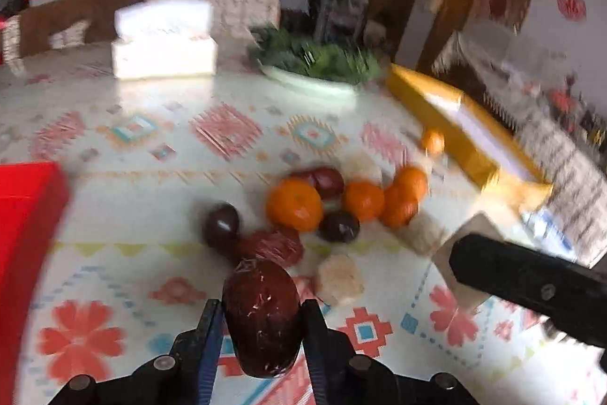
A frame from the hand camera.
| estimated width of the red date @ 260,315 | 2.9 centimeters. |
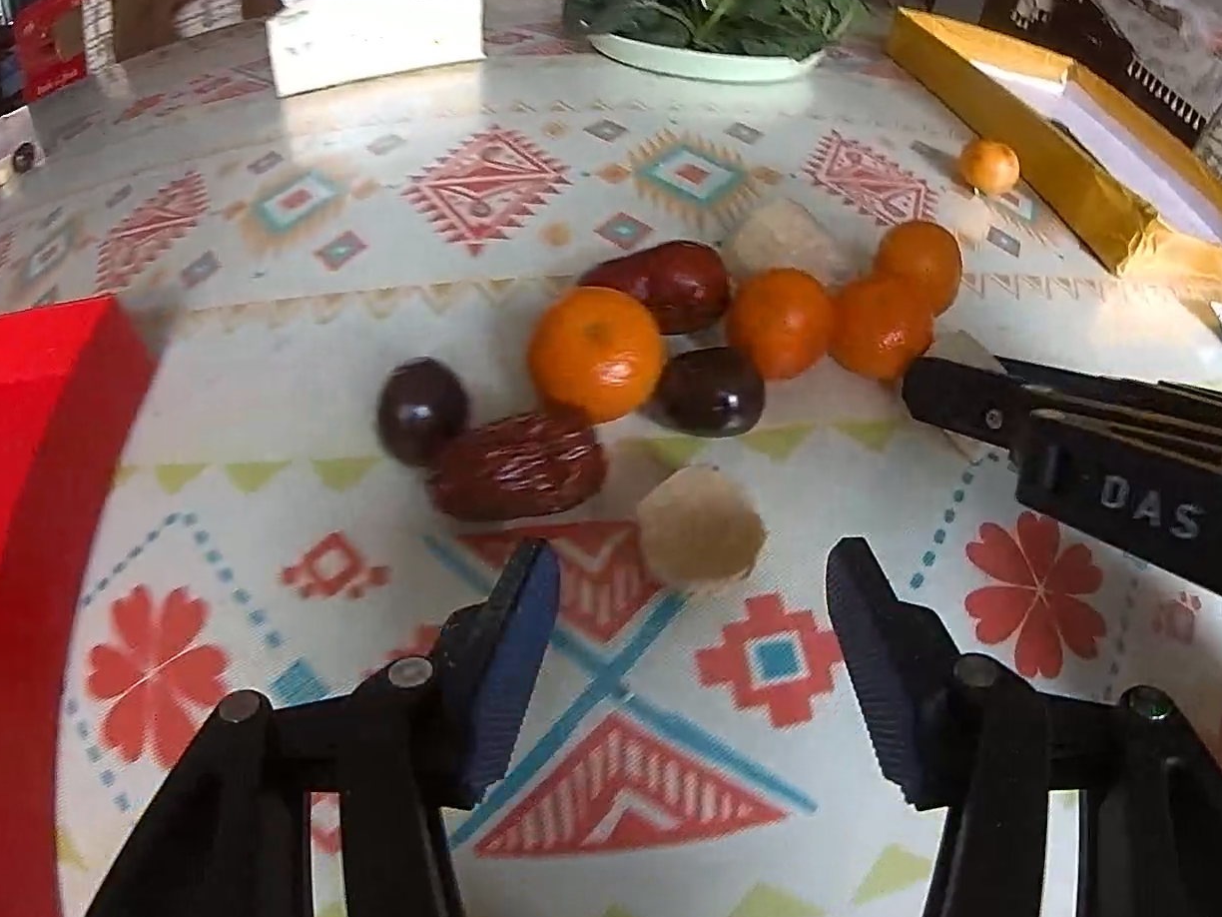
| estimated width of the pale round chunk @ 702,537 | 2.8 centimeters. |
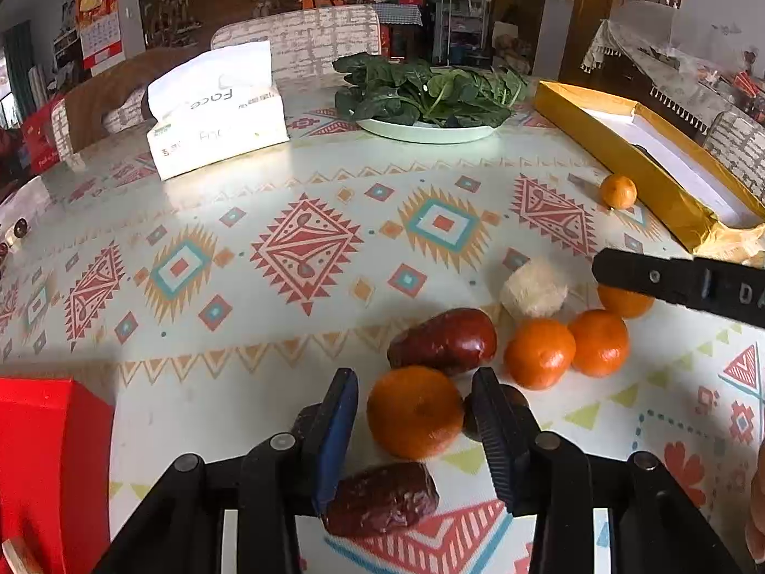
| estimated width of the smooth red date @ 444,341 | 2.7 centimeters. |
